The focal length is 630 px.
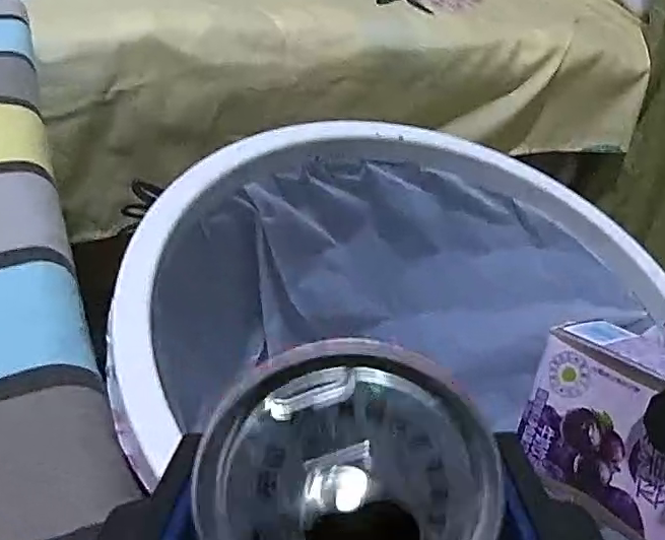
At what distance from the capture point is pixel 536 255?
1.005 ft

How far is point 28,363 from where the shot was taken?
0.169m

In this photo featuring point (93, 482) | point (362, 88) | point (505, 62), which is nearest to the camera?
point (93, 482)

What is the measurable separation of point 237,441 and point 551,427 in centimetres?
12.9

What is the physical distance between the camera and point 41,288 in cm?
19.0

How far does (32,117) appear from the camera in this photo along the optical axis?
0.844 feet

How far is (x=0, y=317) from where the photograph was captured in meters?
0.177

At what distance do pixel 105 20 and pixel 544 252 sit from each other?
40.7 cm

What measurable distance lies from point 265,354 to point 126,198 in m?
0.287

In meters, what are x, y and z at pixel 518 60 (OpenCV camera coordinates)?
(0.220, -0.251, 0.695)

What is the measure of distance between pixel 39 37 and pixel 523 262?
0.409 meters

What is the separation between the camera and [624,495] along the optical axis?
0.546ft

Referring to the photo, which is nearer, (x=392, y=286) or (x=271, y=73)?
(x=392, y=286)

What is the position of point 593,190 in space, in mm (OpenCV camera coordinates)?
(404, -126, 911)

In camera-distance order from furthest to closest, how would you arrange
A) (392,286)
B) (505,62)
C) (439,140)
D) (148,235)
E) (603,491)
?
(505,62) > (392,286) > (439,140) > (148,235) > (603,491)

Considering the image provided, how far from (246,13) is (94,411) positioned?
47.6 cm

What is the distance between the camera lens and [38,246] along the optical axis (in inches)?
7.97

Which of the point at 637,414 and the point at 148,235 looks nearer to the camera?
the point at 637,414

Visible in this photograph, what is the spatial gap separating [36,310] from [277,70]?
41.5 centimetres

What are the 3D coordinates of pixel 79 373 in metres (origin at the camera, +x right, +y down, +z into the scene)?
(-0.075, 0.030, 0.174)

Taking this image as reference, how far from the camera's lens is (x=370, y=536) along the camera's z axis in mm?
89

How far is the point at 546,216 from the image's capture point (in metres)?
0.299

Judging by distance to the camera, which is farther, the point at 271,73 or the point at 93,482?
the point at 271,73
